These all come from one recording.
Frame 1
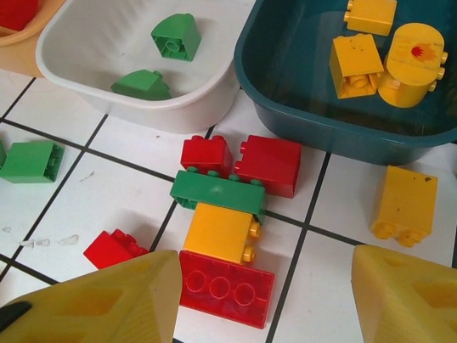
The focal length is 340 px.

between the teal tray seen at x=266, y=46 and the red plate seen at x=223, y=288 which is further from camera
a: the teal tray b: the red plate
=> a: the teal tray
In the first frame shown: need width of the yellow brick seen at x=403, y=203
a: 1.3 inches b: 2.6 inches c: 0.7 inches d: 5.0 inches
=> a: 1.3 inches
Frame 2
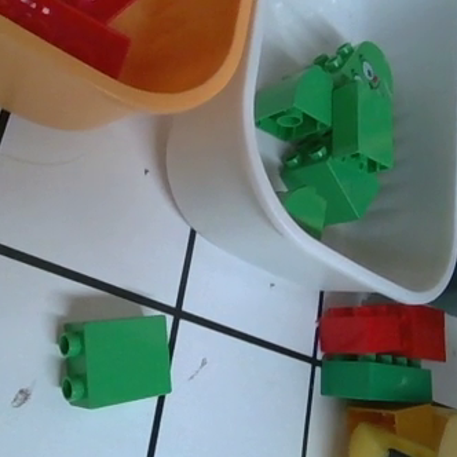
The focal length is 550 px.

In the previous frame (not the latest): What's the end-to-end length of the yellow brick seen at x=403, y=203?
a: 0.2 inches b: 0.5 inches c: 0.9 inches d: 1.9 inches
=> d: 1.9 inches
